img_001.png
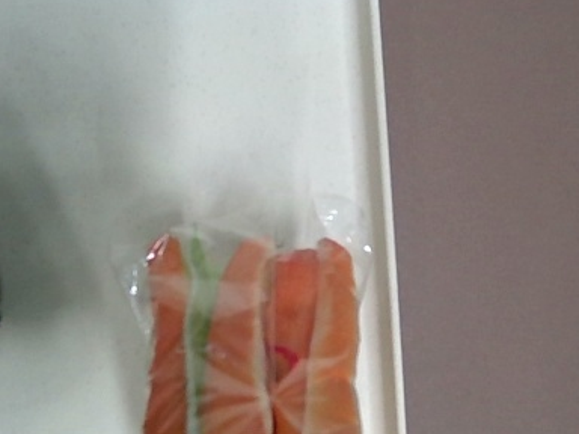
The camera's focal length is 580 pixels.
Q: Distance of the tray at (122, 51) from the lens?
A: 20.1 centimeters
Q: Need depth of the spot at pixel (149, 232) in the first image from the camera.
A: 20.4 centimeters
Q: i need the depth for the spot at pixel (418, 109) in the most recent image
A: 22.6 centimeters
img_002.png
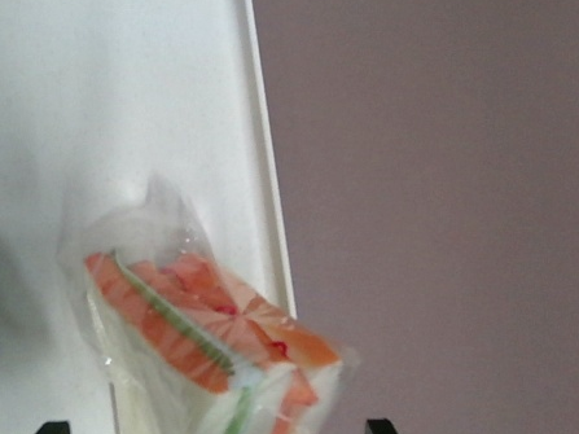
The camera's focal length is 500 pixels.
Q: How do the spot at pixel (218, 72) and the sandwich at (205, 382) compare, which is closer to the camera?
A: The sandwich at (205, 382)
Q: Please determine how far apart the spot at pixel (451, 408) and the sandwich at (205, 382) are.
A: 18.4 centimeters
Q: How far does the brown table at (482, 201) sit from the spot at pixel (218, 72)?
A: 15.6 centimeters
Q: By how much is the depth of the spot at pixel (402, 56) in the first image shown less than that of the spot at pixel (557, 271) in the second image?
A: 6.9 centimeters
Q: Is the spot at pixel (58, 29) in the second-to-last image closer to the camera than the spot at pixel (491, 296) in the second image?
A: Yes
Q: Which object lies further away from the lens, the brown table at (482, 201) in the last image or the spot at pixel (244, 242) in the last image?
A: The brown table at (482, 201) in the last image
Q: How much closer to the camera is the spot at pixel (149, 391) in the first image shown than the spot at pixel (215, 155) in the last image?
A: 12.5 centimeters
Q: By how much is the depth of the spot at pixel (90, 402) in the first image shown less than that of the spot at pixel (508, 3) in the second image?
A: 9.2 centimeters
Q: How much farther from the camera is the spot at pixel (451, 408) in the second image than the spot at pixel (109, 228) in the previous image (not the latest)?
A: 6.3 centimeters
